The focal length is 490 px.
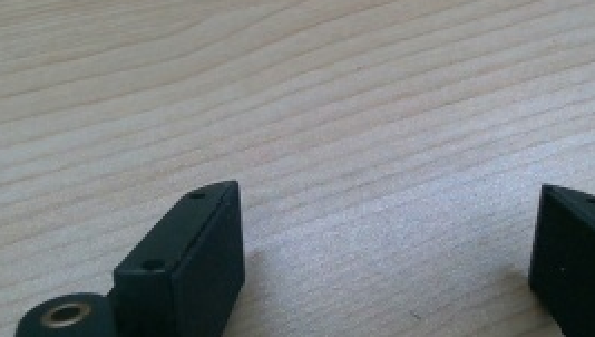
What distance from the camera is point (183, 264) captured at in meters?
0.068

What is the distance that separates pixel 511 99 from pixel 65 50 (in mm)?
131

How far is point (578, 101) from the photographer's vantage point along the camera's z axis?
12.8 cm

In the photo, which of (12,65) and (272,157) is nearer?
(272,157)

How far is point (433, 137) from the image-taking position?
4.98 inches

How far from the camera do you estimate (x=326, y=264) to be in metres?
0.111

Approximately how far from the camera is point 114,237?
0.119 meters

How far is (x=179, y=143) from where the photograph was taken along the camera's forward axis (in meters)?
0.132

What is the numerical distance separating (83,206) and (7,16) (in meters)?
0.078

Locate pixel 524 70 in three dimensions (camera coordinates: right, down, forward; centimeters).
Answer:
(6.6, -2.8, 13.5)

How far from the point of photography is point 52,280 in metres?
0.114

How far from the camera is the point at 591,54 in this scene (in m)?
0.137

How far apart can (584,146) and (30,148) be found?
14.6 cm

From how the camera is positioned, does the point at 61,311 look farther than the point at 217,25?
No

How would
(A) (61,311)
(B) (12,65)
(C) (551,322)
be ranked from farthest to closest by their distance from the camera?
(B) (12,65), (C) (551,322), (A) (61,311)

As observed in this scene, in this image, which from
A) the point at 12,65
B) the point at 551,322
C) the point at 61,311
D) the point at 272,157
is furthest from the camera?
the point at 12,65

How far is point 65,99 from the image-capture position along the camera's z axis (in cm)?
14.2

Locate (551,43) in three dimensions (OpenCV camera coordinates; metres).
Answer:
(0.076, -0.038, 0.140)

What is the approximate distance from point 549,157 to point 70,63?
13.8 centimetres

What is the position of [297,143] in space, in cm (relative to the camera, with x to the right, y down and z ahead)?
(0.0, -0.6, 12.9)

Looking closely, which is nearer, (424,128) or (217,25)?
(424,128)

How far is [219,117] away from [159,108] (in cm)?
1.7
